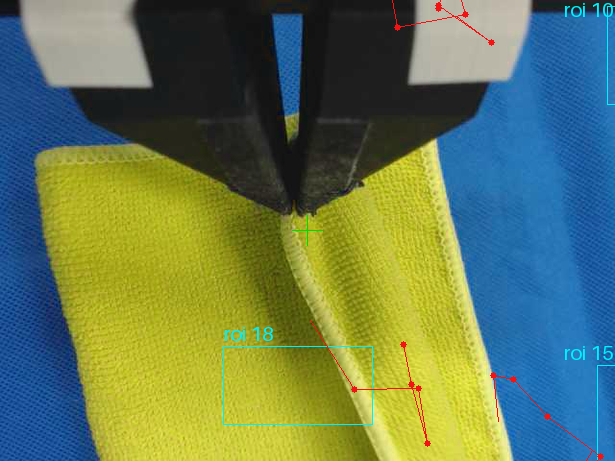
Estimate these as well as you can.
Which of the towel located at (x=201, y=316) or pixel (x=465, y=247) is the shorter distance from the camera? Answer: the towel located at (x=201, y=316)
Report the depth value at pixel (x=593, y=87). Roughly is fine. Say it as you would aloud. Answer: two hundred twenty-one millimetres
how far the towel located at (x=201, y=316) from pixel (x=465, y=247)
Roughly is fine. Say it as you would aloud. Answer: ninety-three millimetres
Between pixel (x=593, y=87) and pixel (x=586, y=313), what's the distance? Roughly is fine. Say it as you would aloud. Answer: eighty-one millimetres
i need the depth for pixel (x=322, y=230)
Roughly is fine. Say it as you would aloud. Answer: one hundred seventy-eight millimetres
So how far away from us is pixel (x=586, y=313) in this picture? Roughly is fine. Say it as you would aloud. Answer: two hundred twenty-six millimetres
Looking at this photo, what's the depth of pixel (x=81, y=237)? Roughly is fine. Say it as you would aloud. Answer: one hundred eighty-one millimetres
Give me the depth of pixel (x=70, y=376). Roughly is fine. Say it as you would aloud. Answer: two hundred nine millimetres
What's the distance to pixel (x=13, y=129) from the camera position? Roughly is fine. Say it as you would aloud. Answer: one hundred ninety-nine millimetres
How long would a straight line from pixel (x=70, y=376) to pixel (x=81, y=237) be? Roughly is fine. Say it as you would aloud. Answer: fifty-seven millimetres
